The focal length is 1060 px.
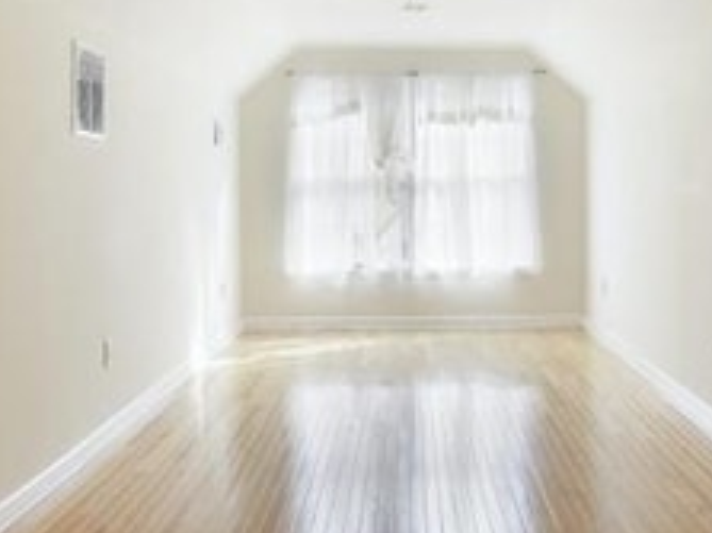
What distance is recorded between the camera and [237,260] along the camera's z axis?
872 cm

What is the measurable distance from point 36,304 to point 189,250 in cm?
272

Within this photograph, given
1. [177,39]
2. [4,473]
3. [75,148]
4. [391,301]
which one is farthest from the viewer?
[391,301]

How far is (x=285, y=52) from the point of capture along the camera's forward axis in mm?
8595

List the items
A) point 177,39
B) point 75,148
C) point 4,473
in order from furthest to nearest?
point 177,39, point 75,148, point 4,473

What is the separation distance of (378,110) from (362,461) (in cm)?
462

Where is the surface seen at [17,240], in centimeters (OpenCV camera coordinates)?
(-116, -10, 379)

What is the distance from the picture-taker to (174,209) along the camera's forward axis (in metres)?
6.25

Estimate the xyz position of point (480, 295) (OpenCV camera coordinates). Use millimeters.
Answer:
(1044, 230, 8776)

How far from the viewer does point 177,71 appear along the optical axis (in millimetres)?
6181

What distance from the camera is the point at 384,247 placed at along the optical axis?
8.73m

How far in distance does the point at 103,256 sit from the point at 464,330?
14.3 ft

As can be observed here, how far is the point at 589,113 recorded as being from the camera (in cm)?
847

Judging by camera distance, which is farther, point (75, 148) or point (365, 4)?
point (365, 4)

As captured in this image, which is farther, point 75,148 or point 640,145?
point 640,145

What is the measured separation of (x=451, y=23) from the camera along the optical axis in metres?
7.61

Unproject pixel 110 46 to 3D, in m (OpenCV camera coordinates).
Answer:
(-1.11, -1.01, 4.90)

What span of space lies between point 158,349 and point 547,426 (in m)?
2.12

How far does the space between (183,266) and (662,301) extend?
2833 mm

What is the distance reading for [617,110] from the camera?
23.0ft

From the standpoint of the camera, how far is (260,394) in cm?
606

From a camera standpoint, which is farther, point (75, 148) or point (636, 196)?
point (636, 196)

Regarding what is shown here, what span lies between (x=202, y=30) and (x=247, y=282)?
3.04 m
